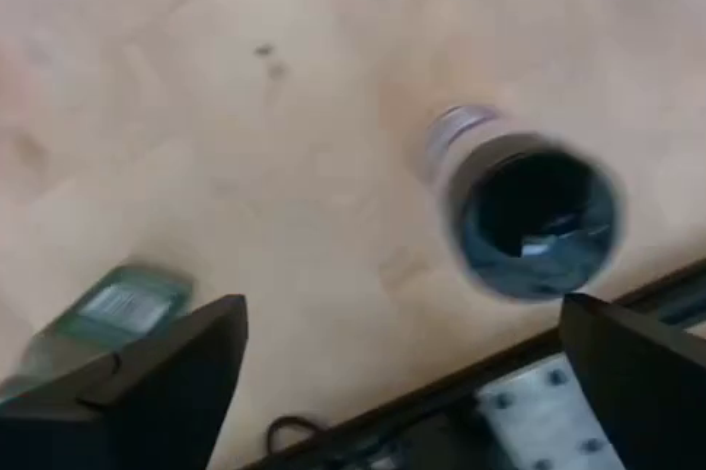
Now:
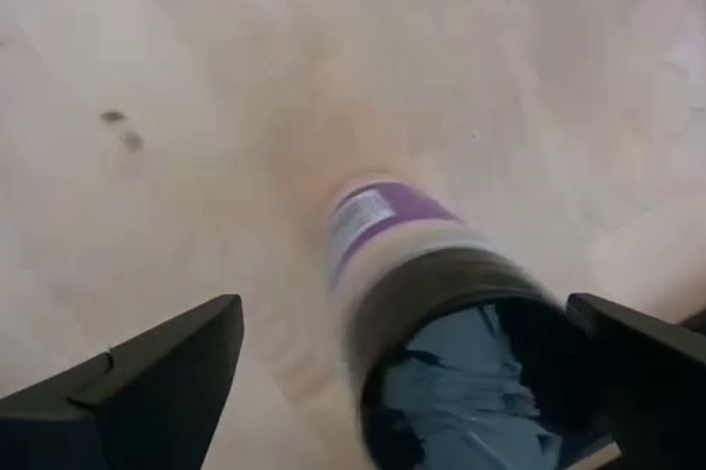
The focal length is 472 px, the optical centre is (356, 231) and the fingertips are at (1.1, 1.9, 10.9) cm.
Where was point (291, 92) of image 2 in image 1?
[401, 31]
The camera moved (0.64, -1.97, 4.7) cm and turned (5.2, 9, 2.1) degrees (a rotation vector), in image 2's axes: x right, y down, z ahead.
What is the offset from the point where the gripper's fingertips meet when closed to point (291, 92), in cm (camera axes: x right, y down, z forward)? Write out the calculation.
Match in image 1: (401, 31)
Lens distortion: small
Without the rotation = (401, 31) rotated by (-5.2, -9, -2.1) degrees = (320, 80)
Shift in x = 320 - 291 = 29 px
Pixels from centre = 320 - 356 = -36 px
Depth = (focal length × move right - pixels from centre × move ahead) / shift = (472 × 0.64 - (-36) × 4.7) / 29 = (302.08 - (-169.2)) / 29 = 471.28 / 29 = 16.3 cm
Right of the camera = (x - centre x) × depth / focal length = (291 - 356) × 16.3 / 472 = -2.2 cm
Down from the camera = (y - centre y) × depth / focal length = (92 - 231) × 16.3 / 472 = -4.8 cm
Offset = (right, down, depth) - fingertips = (-2.2, -4.8, 16.3) - (1.1, 1.9, 10.9) = (-3.3, -6.7, 5.4) cm
Between the fingers? no
